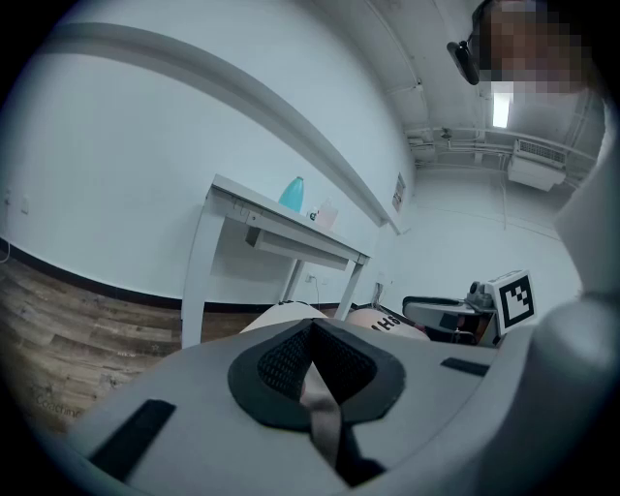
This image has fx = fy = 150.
Report the depth value at the white desk at <242, 209>. Answer: 12.7 inches from the camera.
Could you tell me how far apart the container at <292, 193> and the white desk at <242, 209> really are? Answer: approx 7.5 inches
Who is nearer to the camera, the container at <292, 193> or the point at <294, 172>? Answer: The container at <292, 193> is in front.
What's the z-distance of the cup at <327, 215> from the camera? Answer: The cup at <327, 215> sits about 22.2 inches away.
